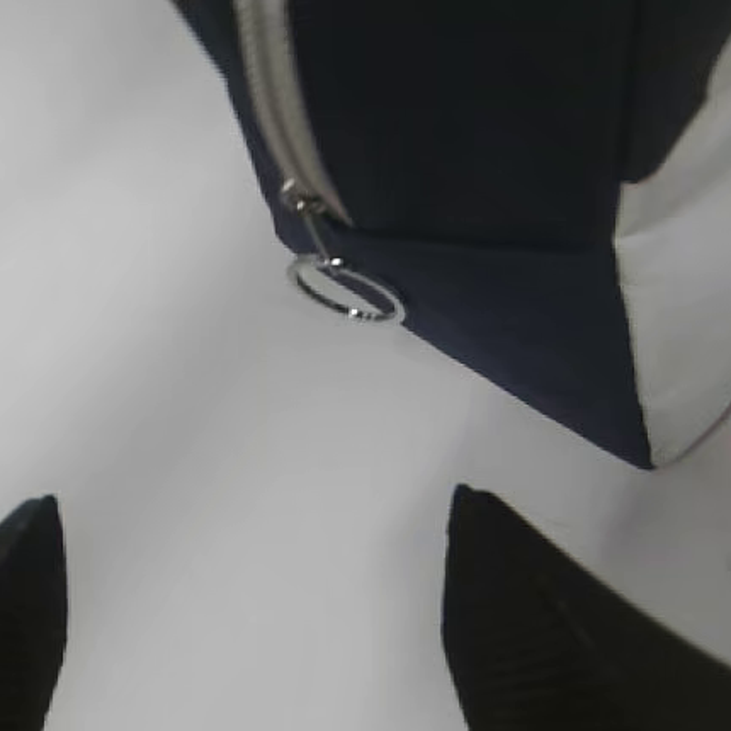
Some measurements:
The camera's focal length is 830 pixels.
<question>Tell me the distance from the viewpoint to the bag at (526, 177).</question>
<answer>approximately 5.4 inches</answer>
<question>To aim at the bag at (526, 177), where should the TCP go, across and up or down?</question>
<answer>1.8 inches right / 1.8 inches up</answer>
